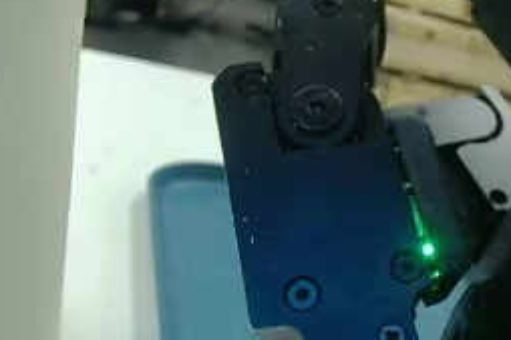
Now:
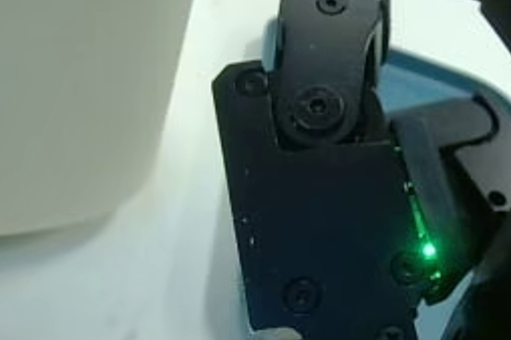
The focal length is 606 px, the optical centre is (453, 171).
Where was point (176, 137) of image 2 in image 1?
[75, 319]
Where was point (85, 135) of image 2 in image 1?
out of view
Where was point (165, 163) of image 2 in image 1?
out of view
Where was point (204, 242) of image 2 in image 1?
out of view
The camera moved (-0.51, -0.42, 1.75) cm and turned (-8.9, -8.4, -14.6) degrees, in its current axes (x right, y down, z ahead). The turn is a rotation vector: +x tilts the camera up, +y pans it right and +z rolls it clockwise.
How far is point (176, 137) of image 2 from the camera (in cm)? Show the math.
In image 1: (75, 319)
Lens distortion: small
Corrected for the turn = (75, 319) rotated by (8.9, 8.4, 14.6) degrees = (181, 136)
Shift in x = 181 - 176 = 5 px, too small to triangulate
Estimated depth ≈ 26.6 cm
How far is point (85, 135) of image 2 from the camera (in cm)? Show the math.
In image 1: out of view, so can't triangulate
Estimated depth ≈ 17.8 cm
